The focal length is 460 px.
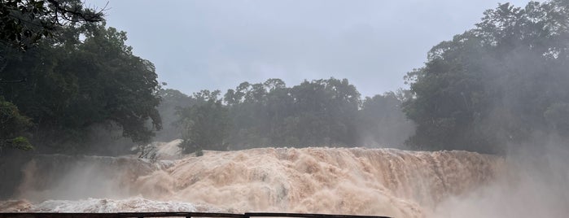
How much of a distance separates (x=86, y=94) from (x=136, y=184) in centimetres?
518

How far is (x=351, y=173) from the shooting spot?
18.0 metres

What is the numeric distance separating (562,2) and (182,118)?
32.4 m

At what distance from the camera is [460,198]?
22016mm

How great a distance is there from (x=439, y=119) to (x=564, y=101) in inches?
271

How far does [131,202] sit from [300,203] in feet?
17.9

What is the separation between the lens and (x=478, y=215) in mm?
21672

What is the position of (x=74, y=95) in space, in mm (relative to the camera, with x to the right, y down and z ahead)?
(-8349, -534, 18438)

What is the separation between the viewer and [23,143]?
13.6 m

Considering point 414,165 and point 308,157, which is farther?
point 414,165

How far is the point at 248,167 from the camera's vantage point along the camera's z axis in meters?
16.7

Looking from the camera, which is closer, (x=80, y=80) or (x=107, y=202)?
(x=107, y=202)

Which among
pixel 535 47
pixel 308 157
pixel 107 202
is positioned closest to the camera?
pixel 107 202

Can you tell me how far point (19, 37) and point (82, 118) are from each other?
17102 mm

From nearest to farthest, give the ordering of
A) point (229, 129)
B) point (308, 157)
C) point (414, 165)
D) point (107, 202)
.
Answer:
1. point (107, 202)
2. point (308, 157)
3. point (414, 165)
4. point (229, 129)

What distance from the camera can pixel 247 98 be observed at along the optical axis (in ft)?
189

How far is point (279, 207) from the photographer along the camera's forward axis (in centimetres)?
1503

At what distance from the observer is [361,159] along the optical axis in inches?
752

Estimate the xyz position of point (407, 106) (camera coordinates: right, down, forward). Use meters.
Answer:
(8.90, -0.15, 33.56)

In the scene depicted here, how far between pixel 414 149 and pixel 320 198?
19.3 meters

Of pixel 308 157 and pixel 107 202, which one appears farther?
pixel 308 157

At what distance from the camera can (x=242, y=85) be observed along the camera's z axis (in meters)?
59.1

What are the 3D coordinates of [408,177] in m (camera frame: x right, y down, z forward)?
(5.42, 3.01, 20.31)
